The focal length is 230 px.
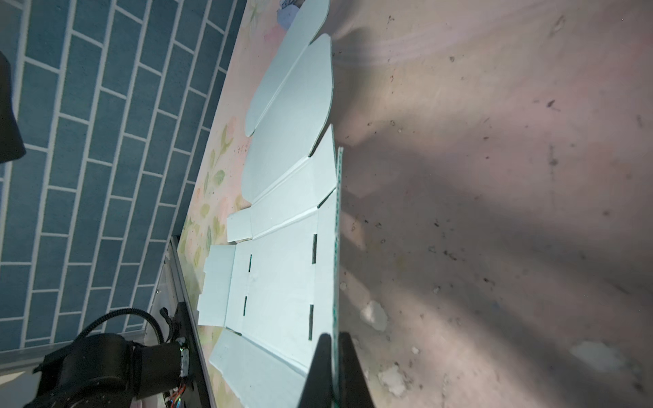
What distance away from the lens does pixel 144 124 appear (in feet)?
1.52

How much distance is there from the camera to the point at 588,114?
9.9cm

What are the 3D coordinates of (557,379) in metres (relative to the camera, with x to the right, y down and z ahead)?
(0.093, 0.064, 0.094)

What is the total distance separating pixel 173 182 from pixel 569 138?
0.65 m

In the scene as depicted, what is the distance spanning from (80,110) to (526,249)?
2.086 feet

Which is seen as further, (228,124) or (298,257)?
(228,124)

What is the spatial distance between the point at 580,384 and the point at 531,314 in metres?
0.03

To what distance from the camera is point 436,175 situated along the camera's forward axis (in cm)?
14.0

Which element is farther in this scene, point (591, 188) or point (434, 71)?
point (434, 71)

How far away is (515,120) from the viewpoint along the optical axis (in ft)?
0.38

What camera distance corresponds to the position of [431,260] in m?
0.14

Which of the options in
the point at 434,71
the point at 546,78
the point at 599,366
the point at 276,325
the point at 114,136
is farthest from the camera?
the point at 114,136

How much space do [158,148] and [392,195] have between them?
0.55m

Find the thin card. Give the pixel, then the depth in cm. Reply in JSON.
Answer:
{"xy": [333, 349], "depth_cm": 8.4}

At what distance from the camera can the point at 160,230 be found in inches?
22.03

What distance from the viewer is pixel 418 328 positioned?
0.14 m

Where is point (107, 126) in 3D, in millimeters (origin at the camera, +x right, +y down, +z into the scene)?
(-421, -154, 432)

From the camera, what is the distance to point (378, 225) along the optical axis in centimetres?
16.4
